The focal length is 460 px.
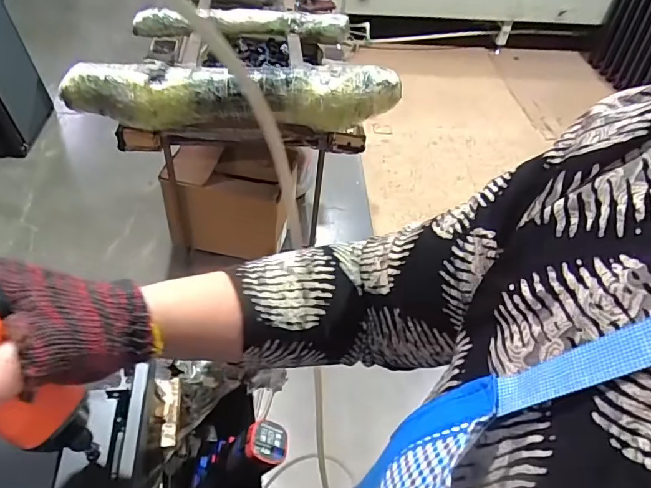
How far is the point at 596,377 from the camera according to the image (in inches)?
7.65

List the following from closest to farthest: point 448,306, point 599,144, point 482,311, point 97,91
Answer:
point 599,144
point 482,311
point 448,306
point 97,91

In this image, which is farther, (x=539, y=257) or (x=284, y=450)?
(x=284, y=450)

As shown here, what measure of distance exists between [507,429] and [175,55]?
5.931 feet

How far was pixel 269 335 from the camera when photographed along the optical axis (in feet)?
1.111

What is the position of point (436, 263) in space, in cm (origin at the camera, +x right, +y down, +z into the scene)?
(7.7, 1.4, 31.8)

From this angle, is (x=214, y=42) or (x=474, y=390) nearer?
(x=474, y=390)

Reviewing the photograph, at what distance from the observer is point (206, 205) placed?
5.209ft

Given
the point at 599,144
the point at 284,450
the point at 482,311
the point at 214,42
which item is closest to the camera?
the point at 599,144

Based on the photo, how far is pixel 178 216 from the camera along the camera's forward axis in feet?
5.263

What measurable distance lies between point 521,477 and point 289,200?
1596mm

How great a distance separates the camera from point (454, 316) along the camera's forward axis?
0.313 meters

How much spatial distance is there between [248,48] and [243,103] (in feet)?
1.335

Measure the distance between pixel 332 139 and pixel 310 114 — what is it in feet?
0.481

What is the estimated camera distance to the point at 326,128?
1289 mm

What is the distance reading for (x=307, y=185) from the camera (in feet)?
6.606

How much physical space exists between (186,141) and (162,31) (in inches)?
17.57

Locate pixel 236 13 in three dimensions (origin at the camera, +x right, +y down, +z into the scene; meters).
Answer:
(-0.288, -0.739, 1.437)

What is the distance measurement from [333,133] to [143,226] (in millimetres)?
1096

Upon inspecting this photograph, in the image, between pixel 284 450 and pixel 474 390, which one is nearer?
pixel 474 390

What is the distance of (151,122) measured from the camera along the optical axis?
3.971 ft

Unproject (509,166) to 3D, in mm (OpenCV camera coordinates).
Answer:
(1032, -438, 2588)

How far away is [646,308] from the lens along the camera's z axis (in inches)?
7.75
